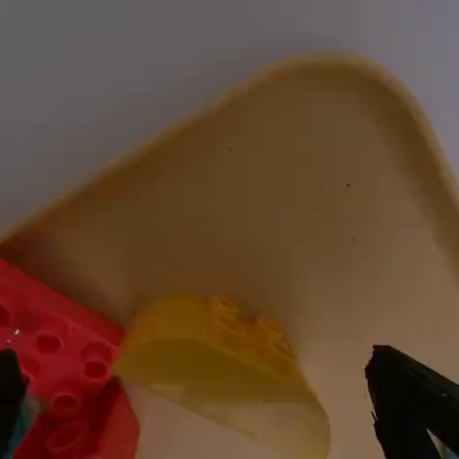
- What's the lateral misalignment of the yellow block seen at (215, 359) relative to the jaws? Use a full sentence.
- The TCP must translate sideways to align with the yellow block seen at (215, 359), by 0.5 centimetres right.
- Is the gap between the fingertips and the tray seen at (283, 191) smaller than 4 centimetres? True or false?
- false
- Up or down from the gripper's aim in the wrist cam: how far to the red brick seen at (5, 312)? Use a full sentence.
- From the hand camera's perspective, the red brick seen at (5, 312) is offset from the gripper centerline by 0.4 centimetres up.
- How much approach distance remains between the fingertips and the red brick seen at (5, 312)? Use a full sentence.
- The approach depth from the fingertips to the red brick seen at (5, 312) is about 1.7 centimetres.
